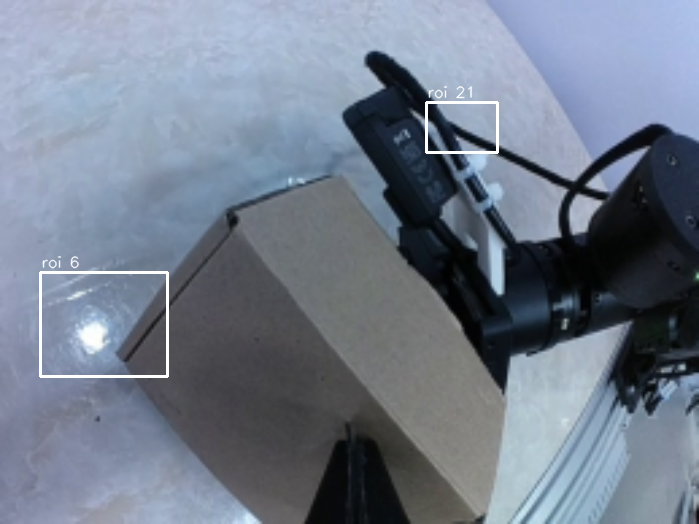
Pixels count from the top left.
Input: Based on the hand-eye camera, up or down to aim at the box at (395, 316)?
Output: up
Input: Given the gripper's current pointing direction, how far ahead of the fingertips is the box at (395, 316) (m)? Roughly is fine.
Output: 0.03 m
